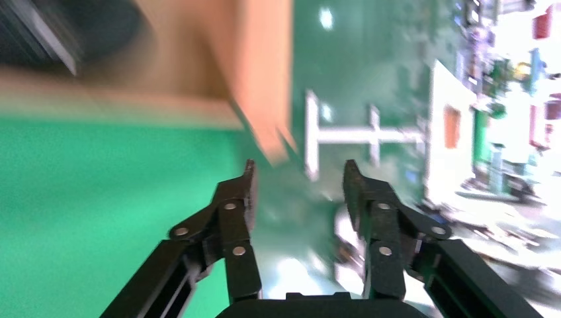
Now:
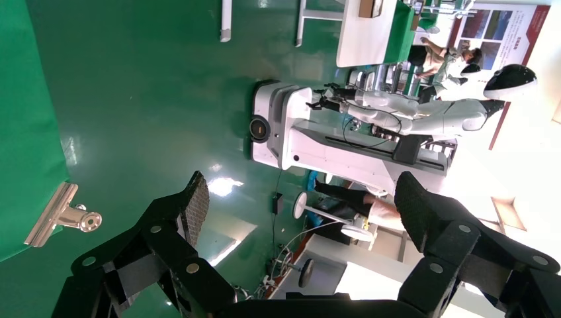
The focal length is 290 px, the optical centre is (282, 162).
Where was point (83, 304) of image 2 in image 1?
on the gripper
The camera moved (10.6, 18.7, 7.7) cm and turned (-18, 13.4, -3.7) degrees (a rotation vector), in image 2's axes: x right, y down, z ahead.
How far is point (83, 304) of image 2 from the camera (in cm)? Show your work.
Match in image 1: it moves with the camera, so can't triangulate
Depth by eye ≈ 7.3 cm
